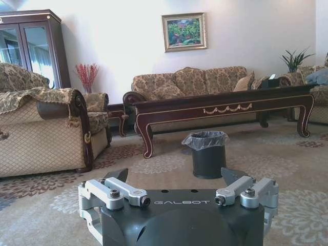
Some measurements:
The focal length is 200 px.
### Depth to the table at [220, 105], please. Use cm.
About 181.6 centimetres.

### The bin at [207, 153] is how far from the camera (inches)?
About 47.8 inches.

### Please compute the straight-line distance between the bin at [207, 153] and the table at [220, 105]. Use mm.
About 736 millimetres.

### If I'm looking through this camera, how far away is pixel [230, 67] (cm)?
About 359.5 centimetres.

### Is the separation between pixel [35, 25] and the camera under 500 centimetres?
Yes.

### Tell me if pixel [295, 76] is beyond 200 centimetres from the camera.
Yes.

